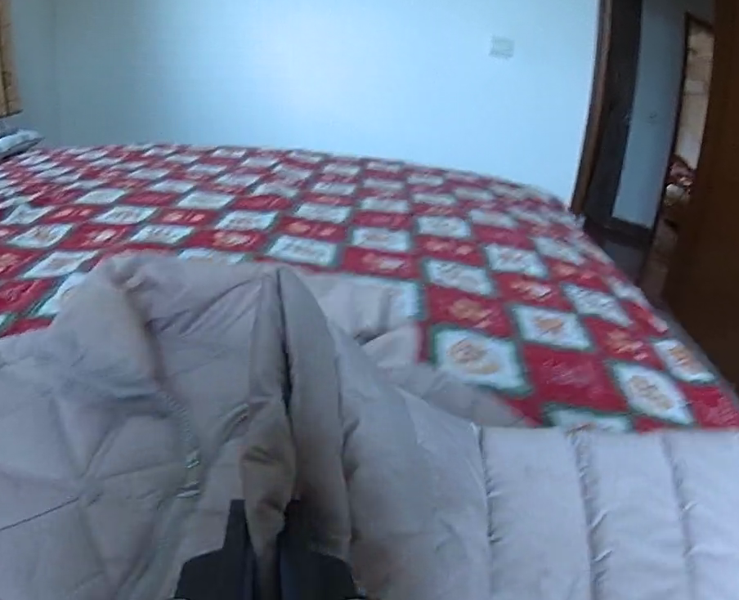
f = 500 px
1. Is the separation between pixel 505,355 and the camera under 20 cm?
nope
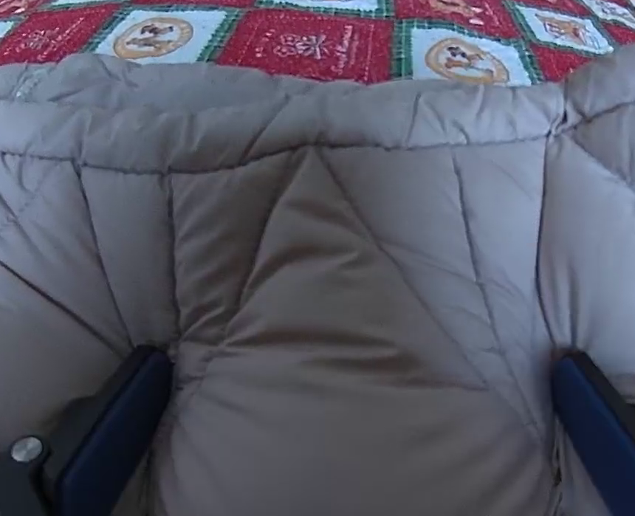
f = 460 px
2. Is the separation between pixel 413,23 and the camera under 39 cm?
yep
